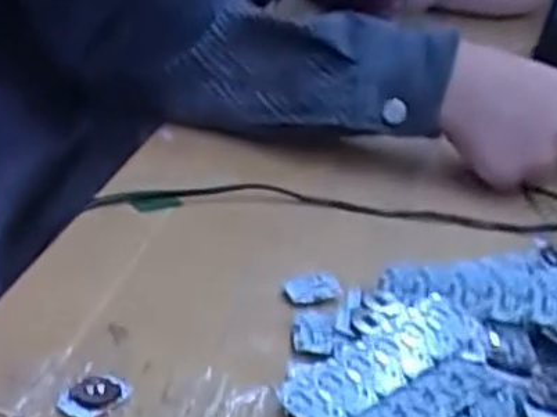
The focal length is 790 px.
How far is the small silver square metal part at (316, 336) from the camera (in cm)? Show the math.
Edge pixels: (313, 310), (313, 355)
Real size ≈ 2.1 cm
Apparent size = 355 − 310 = 45 px
Depth = focal length × real size / apparent size = 790 × 2.1 / 45 = 36.9 cm
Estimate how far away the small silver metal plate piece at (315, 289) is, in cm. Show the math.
Edge pixels: (283, 294), (340, 283)
Real size ≈ 3.0 cm
Apparent size = √((340 − 283)² + (294 − 283)²) = 58 px
Depth = focal length × real size / apparent size = 790 × 3.0 / 58 = 40.9 cm
